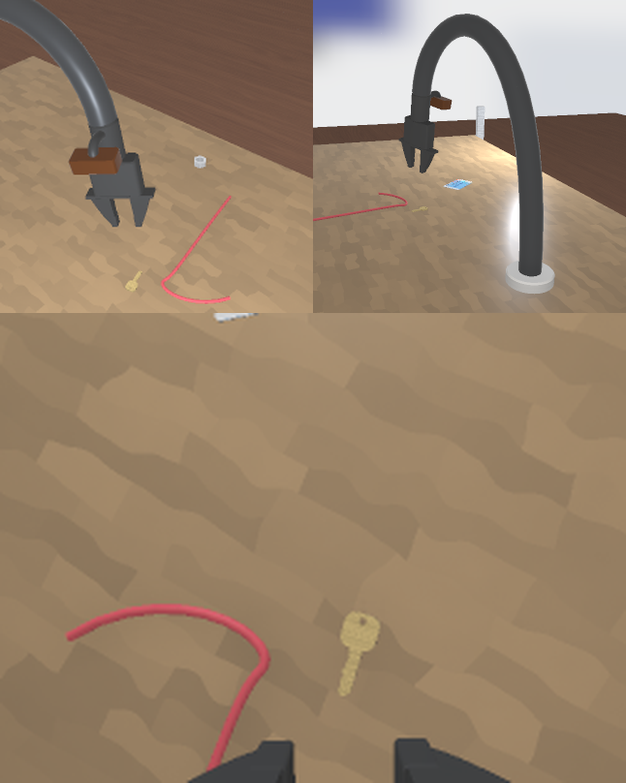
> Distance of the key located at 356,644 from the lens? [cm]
25.9
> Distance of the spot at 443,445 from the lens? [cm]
26.6
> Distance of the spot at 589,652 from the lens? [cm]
23.8
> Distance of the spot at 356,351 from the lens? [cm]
28.2
